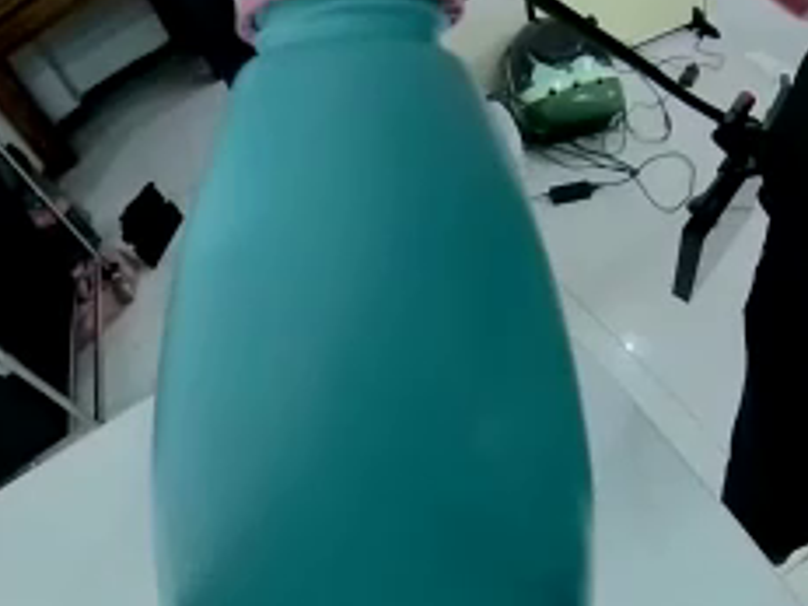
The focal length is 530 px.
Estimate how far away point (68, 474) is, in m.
0.345
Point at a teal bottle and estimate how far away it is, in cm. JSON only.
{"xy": [369, 422], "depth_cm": 5.4}
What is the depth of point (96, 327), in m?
1.619
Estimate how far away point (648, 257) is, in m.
1.240
